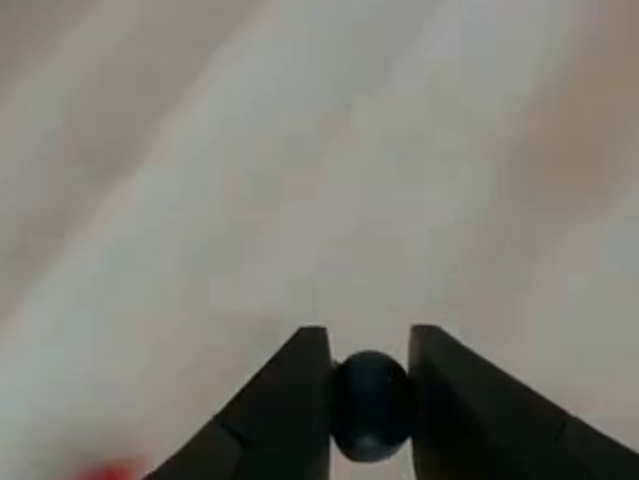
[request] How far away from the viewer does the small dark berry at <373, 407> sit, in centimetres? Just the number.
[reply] 9.9
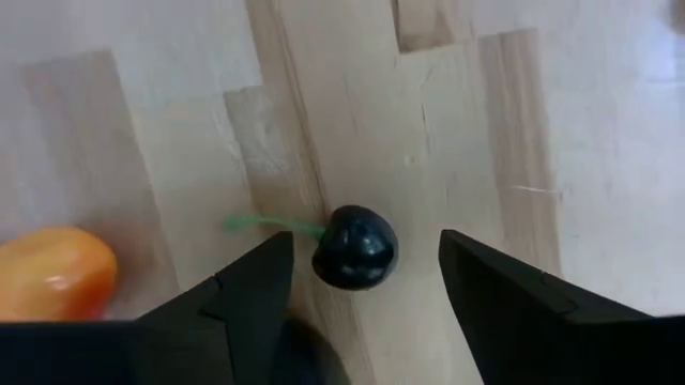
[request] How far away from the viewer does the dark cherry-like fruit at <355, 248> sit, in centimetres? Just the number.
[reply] 10.2
